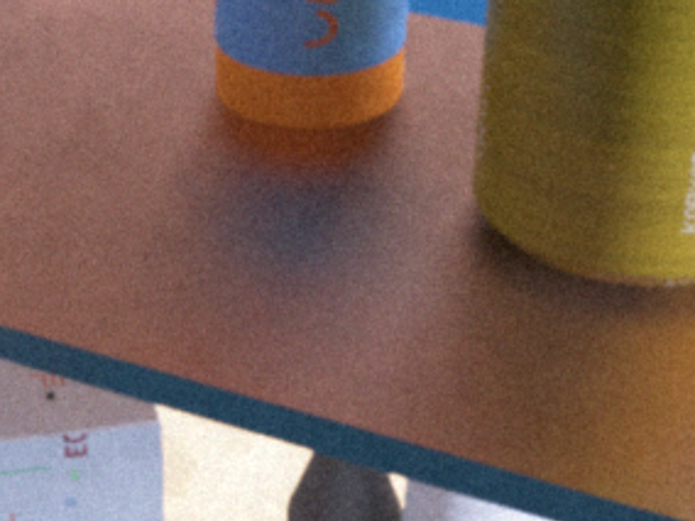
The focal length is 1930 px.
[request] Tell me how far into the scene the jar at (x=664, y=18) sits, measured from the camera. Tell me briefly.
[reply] Maybe 40.8 cm.
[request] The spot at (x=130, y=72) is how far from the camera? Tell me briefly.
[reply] Approximately 53.7 cm.
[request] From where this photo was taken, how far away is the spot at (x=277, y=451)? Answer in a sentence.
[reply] It's 126.8 cm away.
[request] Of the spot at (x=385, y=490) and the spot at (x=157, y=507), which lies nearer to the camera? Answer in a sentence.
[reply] Pretty sure it's the spot at (x=157, y=507).
